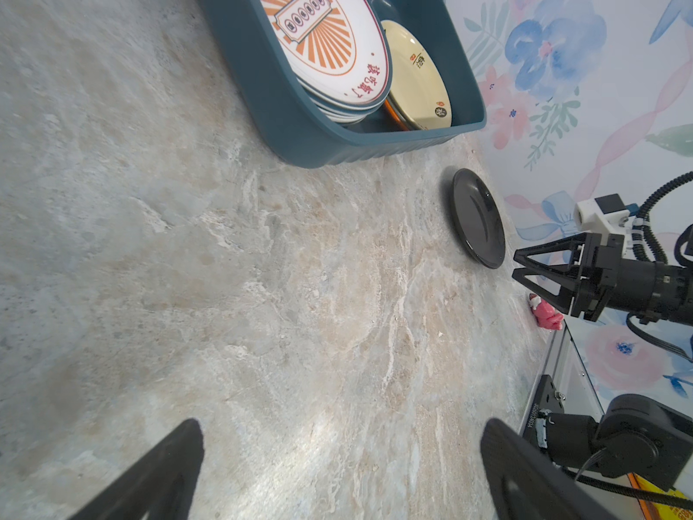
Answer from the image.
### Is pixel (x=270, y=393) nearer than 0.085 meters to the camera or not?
No

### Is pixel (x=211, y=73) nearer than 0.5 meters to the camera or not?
Yes

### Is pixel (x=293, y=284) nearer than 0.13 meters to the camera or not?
No

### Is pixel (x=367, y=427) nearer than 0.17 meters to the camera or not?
No

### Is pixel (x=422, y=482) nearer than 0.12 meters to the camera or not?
No

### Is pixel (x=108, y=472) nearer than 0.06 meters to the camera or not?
No

